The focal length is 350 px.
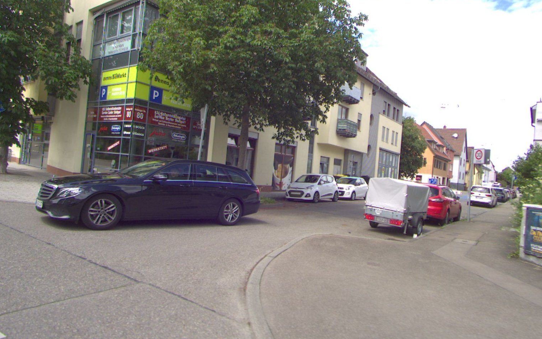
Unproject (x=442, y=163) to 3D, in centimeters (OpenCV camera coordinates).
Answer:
(2849, -99, 5704)

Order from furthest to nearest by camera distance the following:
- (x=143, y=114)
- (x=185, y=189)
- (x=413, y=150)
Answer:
(x=413, y=150) → (x=143, y=114) → (x=185, y=189)

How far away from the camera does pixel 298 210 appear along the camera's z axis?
13.9 metres

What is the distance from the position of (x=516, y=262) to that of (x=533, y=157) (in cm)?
688

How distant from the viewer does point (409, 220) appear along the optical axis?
991cm

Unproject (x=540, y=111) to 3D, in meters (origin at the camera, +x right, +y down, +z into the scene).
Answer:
(18.48, -3.84, 23.17)

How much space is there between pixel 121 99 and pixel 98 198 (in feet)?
31.4

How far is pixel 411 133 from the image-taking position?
147 feet

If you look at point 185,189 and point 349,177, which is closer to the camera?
point 185,189

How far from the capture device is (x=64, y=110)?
58.9ft

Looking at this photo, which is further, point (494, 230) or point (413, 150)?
point (413, 150)

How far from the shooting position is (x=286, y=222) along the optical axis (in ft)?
33.9

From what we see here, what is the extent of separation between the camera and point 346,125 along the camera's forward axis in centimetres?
2793

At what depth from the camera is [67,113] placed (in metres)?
17.7

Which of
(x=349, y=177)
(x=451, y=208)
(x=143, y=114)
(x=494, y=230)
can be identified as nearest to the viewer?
(x=494, y=230)

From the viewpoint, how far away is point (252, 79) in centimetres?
1162

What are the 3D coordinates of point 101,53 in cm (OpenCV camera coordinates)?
(-752, -498, 1617)

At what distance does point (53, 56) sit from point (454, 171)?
72541mm

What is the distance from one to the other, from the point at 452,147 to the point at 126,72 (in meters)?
71.6

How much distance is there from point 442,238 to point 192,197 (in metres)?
6.76

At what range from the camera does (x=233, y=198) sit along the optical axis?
29.3 feet

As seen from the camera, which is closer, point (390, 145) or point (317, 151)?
point (317, 151)

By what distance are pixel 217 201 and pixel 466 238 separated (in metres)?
7.08
